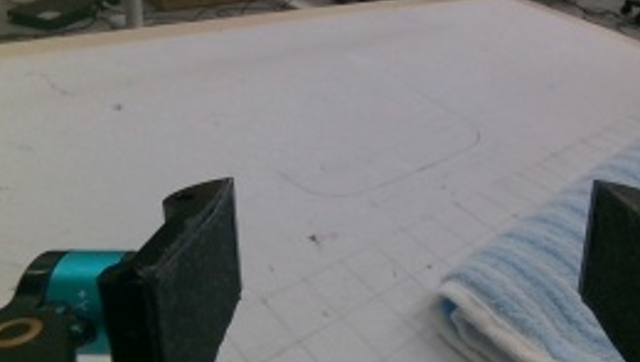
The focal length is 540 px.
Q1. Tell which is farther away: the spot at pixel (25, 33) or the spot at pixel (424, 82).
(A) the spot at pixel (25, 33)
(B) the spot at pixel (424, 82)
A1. A

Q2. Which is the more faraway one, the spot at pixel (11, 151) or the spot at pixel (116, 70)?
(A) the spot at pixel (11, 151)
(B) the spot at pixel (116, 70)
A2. B

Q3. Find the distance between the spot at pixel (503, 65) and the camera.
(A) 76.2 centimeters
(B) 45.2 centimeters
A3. B

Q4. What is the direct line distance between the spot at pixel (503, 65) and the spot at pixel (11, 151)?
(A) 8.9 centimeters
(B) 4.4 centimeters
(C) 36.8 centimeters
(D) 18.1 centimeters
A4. C

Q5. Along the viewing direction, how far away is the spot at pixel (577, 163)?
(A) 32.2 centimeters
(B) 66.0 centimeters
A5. A

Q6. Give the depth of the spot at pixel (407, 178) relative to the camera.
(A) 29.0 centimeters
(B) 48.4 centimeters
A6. A

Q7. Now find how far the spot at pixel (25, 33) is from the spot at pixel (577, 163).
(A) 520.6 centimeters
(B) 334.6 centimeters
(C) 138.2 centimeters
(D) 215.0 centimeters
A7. D

